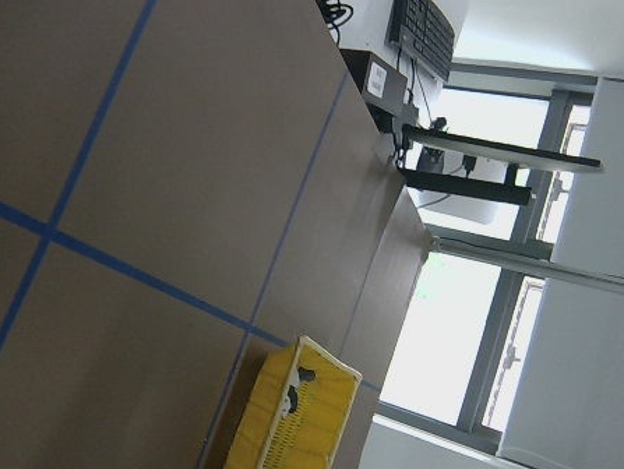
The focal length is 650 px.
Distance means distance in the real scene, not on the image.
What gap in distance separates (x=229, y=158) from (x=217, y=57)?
0.386 feet

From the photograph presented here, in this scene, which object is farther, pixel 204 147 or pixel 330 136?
pixel 330 136

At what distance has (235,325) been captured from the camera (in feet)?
2.781

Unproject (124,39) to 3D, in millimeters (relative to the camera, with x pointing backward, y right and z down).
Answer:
(-571, -167, -174)

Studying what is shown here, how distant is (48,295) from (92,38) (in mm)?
223

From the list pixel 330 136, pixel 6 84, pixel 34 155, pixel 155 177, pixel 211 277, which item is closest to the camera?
pixel 6 84

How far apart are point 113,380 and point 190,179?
226 mm

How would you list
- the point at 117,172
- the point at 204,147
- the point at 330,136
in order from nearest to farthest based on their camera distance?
the point at 117,172, the point at 204,147, the point at 330,136

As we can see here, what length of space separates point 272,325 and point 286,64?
364mm

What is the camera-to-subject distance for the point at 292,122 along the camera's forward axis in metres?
0.867

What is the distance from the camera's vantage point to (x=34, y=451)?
575 millimetres

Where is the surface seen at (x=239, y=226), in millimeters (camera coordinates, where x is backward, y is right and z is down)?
(-801, -90, -10)

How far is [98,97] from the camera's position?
55.6 cm

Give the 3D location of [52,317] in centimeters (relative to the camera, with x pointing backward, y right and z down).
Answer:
(-56.0, -22.9, 7.3)

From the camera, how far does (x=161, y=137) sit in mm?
640

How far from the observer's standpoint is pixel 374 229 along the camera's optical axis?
1240mm

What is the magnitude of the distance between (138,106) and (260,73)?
0.212 m

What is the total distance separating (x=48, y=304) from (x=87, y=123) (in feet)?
0.530

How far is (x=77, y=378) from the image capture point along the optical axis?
607 mm

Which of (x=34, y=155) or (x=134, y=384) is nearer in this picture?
(x=34, y=155)

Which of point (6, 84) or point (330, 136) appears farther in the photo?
point (330, 136)

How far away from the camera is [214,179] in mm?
737

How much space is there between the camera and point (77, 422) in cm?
62.1
